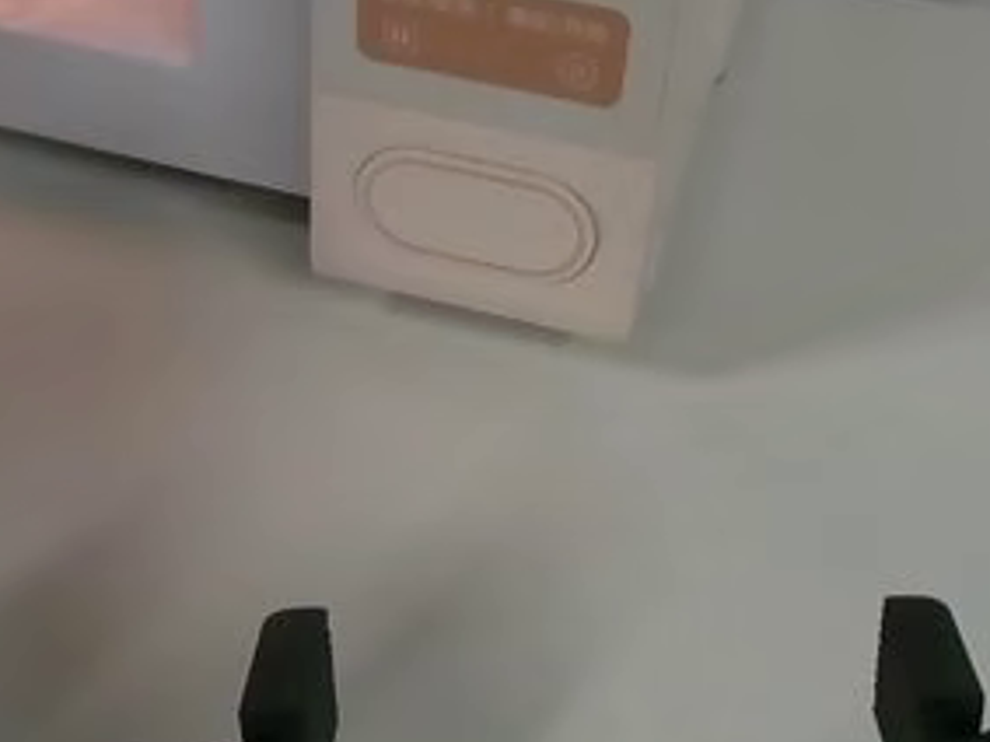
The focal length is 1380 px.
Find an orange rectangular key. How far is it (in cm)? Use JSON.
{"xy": [491, 33], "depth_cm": 29.4}
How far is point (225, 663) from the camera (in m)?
0.264
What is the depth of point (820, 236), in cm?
40.2
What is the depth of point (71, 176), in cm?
38.7
